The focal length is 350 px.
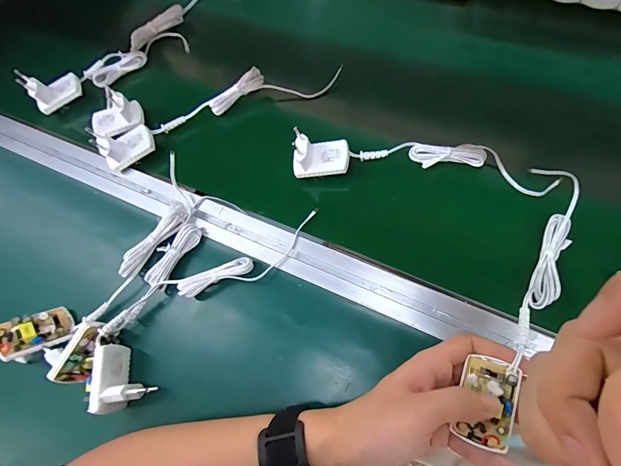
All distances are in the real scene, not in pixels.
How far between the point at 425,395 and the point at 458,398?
0.021 m

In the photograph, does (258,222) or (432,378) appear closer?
(432,378)

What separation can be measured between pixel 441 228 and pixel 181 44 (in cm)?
44.5

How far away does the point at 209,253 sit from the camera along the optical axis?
0.411 meters

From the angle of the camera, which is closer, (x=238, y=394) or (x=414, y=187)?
(x=238, y=394)

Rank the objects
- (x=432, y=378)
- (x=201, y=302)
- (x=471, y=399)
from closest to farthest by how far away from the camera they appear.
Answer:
(x=471, y=399) < (x=432, y=378) < (x=201, y=302)

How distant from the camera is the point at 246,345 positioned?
1.146 feet

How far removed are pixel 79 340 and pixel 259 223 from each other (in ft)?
0.670

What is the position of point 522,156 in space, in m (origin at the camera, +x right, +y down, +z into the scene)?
(0.305, -0.109, 0.473)

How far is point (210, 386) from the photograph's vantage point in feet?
1.121

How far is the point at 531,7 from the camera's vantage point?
42.8 cm

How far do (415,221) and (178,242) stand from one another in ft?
0.874

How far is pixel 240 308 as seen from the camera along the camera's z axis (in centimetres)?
36.2

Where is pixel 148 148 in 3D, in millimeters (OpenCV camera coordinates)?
(-191, -99, 444)

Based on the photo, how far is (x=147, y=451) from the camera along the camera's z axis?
10.25 inches

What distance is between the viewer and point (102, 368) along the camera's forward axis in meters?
0.334

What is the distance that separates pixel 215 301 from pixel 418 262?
0.239m

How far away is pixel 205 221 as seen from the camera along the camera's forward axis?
413 millimetres

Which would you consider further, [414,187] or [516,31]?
[516,31]

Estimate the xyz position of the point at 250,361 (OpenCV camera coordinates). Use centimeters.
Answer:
(-5.8, 12.9, 34.3)

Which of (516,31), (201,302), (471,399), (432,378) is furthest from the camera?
(516,31)

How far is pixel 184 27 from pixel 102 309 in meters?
0.417

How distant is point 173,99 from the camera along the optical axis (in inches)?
20.42
